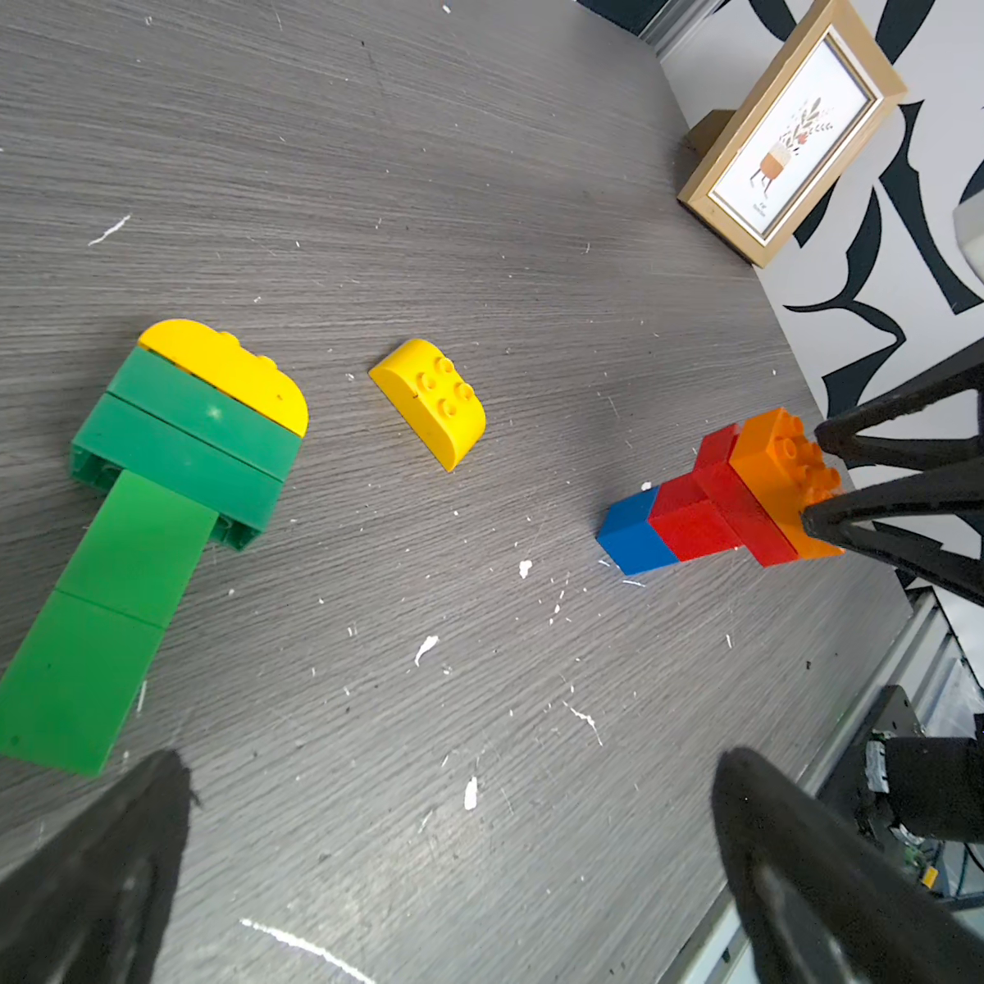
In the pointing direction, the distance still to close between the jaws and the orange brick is 16.0 cm.
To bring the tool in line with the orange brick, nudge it right.
